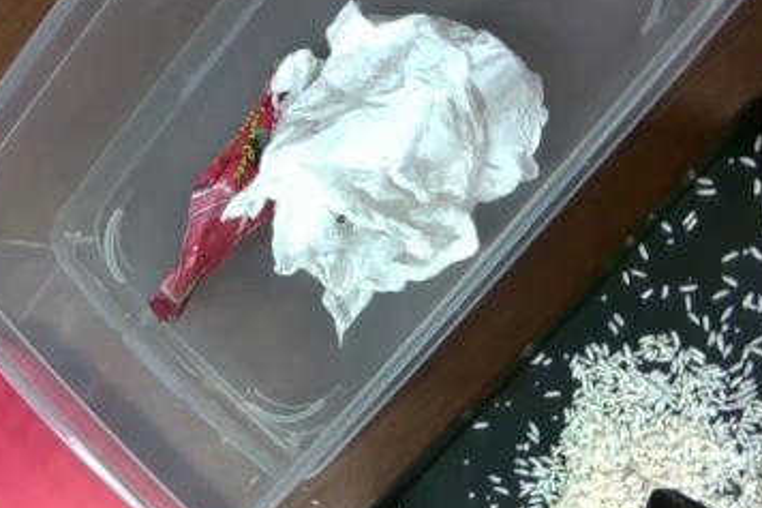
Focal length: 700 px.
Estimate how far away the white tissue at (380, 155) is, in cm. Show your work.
True size ≈ 13.1 cm
Opposite edges: (274, 256), (499, 42)
Apparent size = sqrt((499 - 274)^2 + (256 - 42)^2) = 311 px
Distance = focal length * true size / apparent size = 700 * 13.1 / 311 = 29.5 cm
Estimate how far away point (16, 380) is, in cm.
25.4
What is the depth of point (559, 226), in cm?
31.0
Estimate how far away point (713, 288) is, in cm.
29.0
